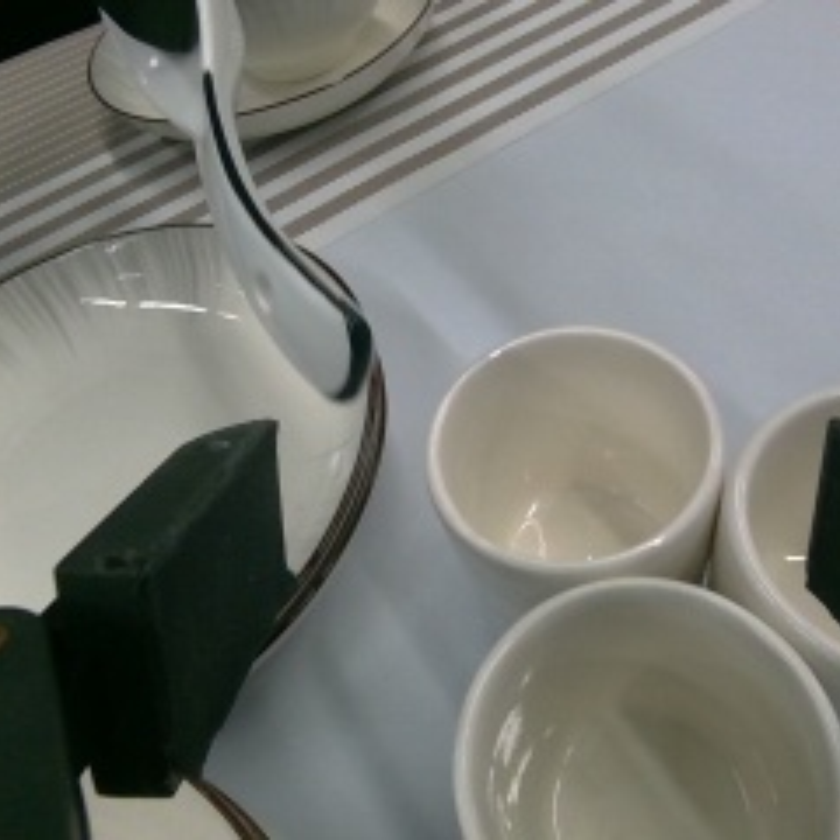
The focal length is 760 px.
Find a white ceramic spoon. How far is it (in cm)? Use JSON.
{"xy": [180, 47], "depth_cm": 16.3}
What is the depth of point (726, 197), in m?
0.292
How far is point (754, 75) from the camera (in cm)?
33.4
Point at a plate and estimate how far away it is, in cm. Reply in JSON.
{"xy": [106, 358], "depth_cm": 27.4}
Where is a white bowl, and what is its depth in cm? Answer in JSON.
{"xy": [649, 729], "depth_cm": 17.9}
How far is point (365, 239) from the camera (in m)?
0.312
